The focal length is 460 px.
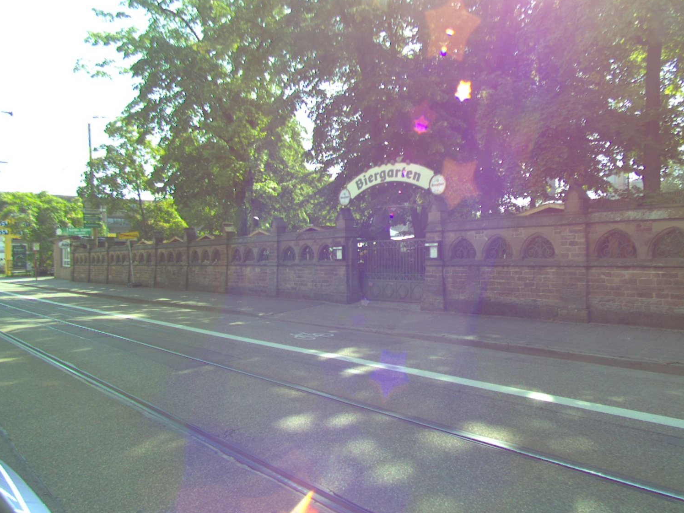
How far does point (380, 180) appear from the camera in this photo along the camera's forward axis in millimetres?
13130

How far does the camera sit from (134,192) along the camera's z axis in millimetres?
33799

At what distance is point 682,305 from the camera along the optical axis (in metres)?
7.84

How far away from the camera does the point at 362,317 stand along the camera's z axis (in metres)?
11.6

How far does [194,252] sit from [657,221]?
18.3 metres

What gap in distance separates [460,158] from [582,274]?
678 centimetres

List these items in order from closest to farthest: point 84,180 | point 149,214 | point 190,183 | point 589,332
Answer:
point 589,332 → point 190,183 → point 84,180 → point 149,214

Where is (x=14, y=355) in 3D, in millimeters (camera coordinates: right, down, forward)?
(-5252, 1557, 7734)

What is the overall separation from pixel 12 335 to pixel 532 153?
1314cm

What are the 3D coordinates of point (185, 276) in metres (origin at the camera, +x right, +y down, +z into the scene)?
(-7.17, 0.89, 21.58)

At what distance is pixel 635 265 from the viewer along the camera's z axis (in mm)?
8388

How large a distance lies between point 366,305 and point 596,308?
6.40 m

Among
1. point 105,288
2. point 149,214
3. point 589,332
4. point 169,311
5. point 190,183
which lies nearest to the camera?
point 589,332

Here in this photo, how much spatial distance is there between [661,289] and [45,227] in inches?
2256

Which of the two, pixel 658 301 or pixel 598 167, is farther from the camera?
pixel 598 167

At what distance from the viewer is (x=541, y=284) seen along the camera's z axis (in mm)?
9669

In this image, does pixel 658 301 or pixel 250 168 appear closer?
pixel 658 301

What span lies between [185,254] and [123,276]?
25.9ft

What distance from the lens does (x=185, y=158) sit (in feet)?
89.4

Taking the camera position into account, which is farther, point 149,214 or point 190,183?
point 149,214

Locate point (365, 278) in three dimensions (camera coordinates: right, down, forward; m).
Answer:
(0.78, 0.67, 14.65)

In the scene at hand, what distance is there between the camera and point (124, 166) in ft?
95.3

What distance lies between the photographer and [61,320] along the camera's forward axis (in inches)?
513
